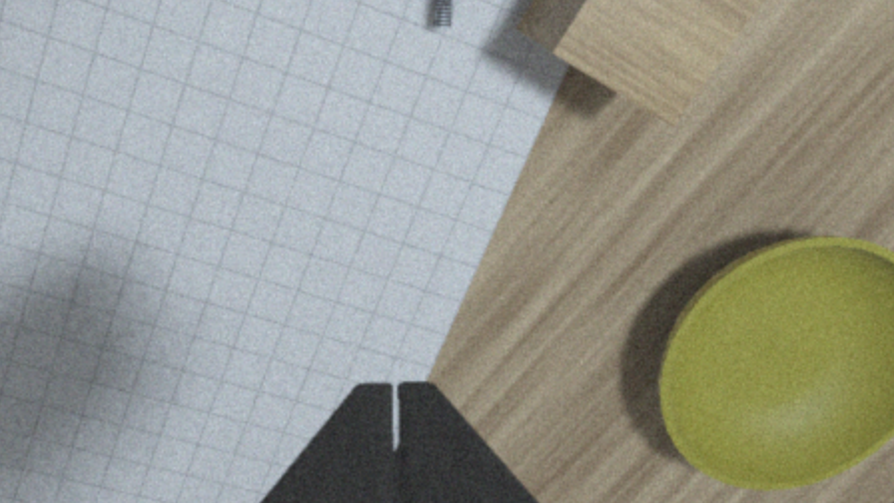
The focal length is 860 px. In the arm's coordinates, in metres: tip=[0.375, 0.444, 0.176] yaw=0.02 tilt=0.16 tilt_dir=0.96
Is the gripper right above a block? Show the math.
Block: at (641, 8)
Spot straight below the gripper: (338, 103)
Offset right in the image ≈ 0.079 m
Offset up in the image ≈ 0.032 m
Image right, in the arm's axes = (cos(yaw), sin(yaw)) = (cos(0.02), sin(0.02)) = (1.000, 0.020)
Image up, in the arm's axes = (-sin(yaw), cos(yaw)) = (-0.020, 1.000)
Move = offset right · image right + offset up · image up = 0.079 · (1.000, 0.020) + 0.032 · (-0.020, 1.000) = (0.078, 0.034) m
New position = tip + move = (0.375, 0.444) + (0.078, 0.034) = (0.453, 0.478) m
Distance to move = √(0.078² + 0.034²) = 0.085 m
Lined up (within 0.02 m)? 0.085 ≥ 0.02, so no
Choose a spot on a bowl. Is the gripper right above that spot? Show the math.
Bowl: at (799, 362)
Spot straight below the gripper: (338, 103)
Offset right in the image ≈ 0.166 m
Offset up in the image ≈ -0.104 m
Image right, in the arm's axes = (cos(yaw), sin(yaw)) = (cos(0.02), sin(0.02)) = (1.000, 0.020)
Image up, in the arm's axes = (-sin(yaw), cos(yaw)) = (-0.020, 1.000)
Move = offset right · image right + offset up · image up = 0.166 · (1.000, 0.020) + (-0.104) · (-0.020, 1.000) = (0.168, -0.101) m
New position = tip + move = (0.375, 0.444) + (0.168, -0.101) = (0.543, 0.343) m
Distance to move = √(0.168² + (-0.101)²) = 0.196 m
Lined up (within 0.02 m)? 0.196 ≥ 0.02, so no
